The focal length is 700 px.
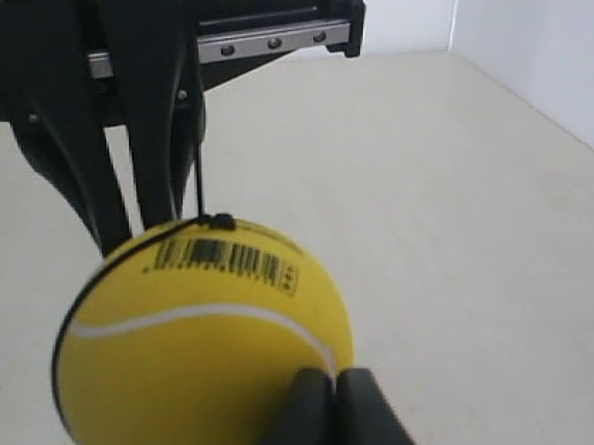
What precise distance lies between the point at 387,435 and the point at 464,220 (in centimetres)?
48.3

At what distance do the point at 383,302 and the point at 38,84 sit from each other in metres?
0.317

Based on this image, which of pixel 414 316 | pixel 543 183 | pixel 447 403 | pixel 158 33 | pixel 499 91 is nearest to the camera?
pixel 158 33

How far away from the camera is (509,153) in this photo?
2.188ft

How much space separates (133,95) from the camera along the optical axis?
0.619 feet

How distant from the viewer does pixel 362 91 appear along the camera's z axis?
0.809 m

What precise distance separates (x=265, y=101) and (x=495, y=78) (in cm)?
28.3

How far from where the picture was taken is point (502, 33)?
80.0 cm

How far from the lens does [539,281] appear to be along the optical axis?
19.09 inches

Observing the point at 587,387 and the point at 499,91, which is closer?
the point at 587,387

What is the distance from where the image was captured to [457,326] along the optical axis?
442mm

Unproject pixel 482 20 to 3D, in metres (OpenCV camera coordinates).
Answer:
(0.224, -0.244, 0.838)

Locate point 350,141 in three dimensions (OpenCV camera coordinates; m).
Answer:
(0.053, -0.081, 0.689)

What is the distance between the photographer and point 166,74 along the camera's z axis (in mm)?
190

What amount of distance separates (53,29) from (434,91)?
66.6 centimetres

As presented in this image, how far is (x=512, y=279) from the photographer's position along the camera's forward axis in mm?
486

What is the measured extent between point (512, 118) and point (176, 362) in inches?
27.23

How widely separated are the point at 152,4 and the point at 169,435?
0.122 meters

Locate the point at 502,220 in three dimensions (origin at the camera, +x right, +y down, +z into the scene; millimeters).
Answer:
(167, -2, 557)

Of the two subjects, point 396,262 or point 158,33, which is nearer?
point 158,33

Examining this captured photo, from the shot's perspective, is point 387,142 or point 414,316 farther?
point 387,142

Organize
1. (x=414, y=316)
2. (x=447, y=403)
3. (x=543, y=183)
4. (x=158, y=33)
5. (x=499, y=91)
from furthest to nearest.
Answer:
(x=499, y=91) → (x=543, y=183) → (x=414, y=316) → (x=447, y=403) → (x=158, y=33)

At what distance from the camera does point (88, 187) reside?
0.602 feet
